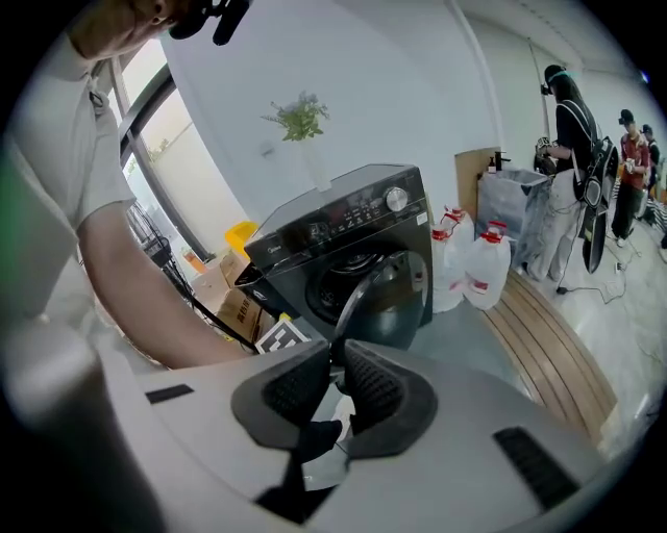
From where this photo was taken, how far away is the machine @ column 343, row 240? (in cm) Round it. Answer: About 46 cm.
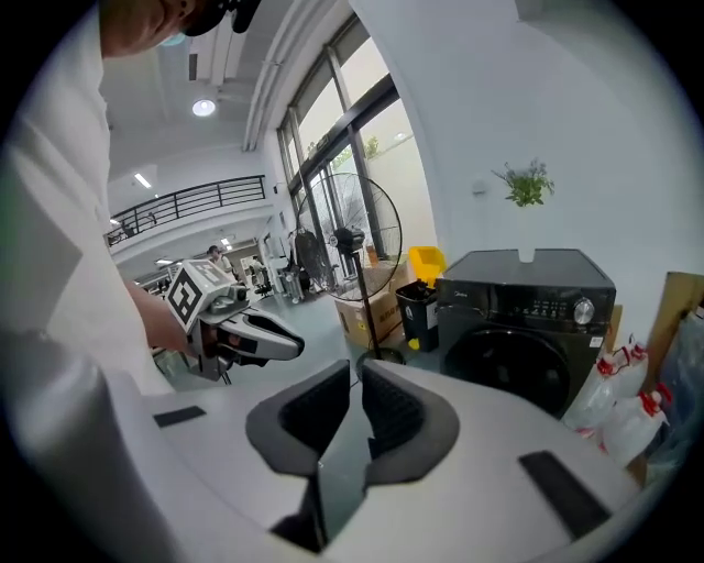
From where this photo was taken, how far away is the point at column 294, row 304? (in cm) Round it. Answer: About 318 cm.
